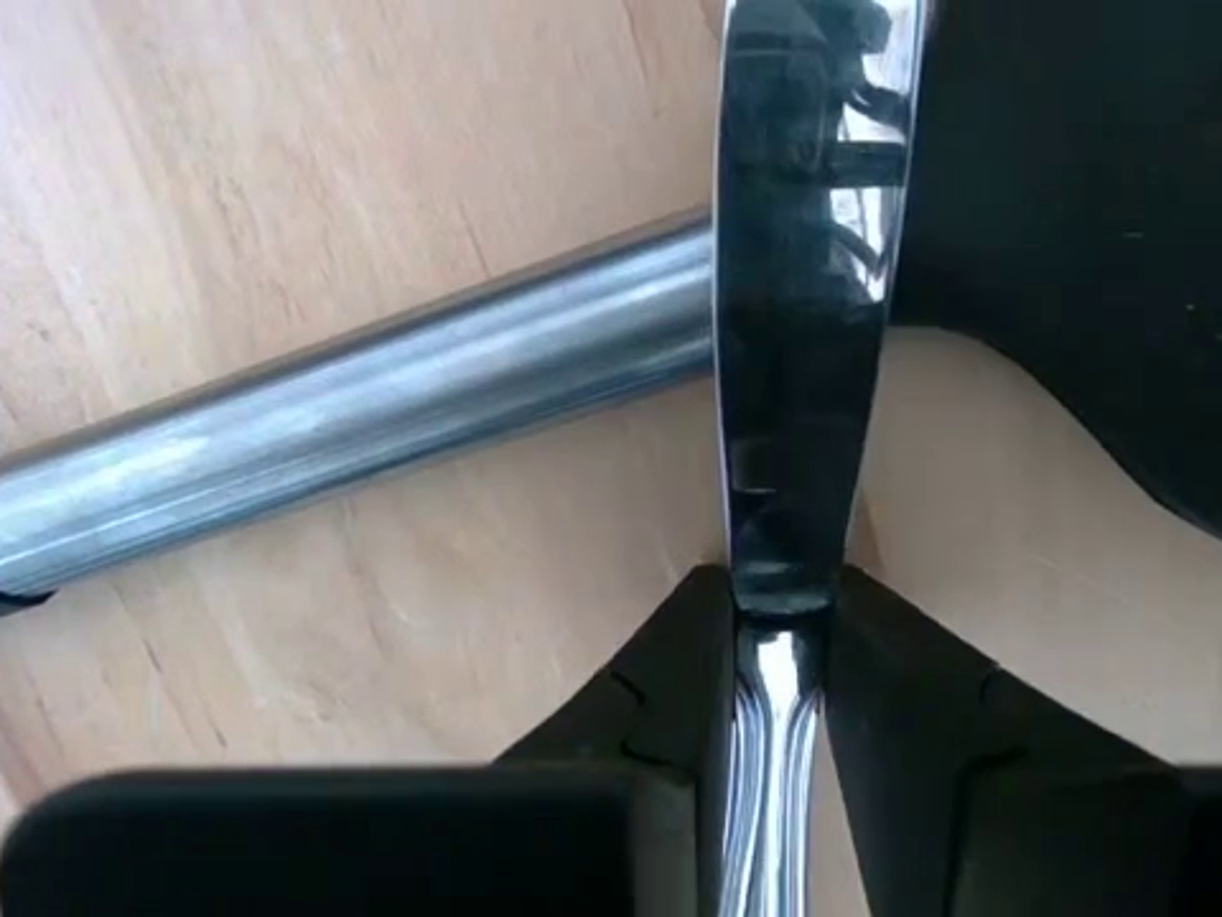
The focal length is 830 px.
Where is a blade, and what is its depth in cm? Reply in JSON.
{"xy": [823, 54], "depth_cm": 7.0}
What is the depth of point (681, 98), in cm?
9.5
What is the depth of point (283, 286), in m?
0.10
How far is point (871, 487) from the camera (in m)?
0.11
